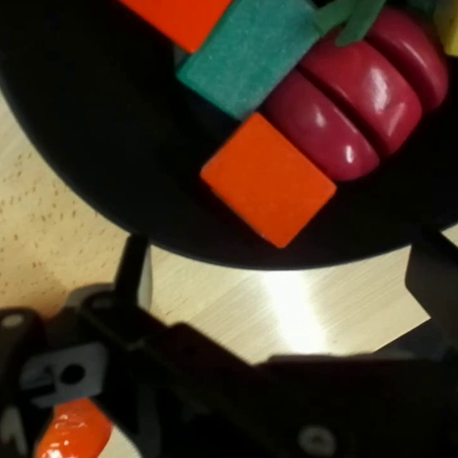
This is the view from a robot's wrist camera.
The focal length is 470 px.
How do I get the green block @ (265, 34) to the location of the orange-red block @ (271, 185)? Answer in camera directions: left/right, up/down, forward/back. right by 0.004 metres, down by 0.041 metres and forward by 0.015 metres
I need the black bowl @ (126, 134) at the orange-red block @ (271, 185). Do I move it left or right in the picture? right
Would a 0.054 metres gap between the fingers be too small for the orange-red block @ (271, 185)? no
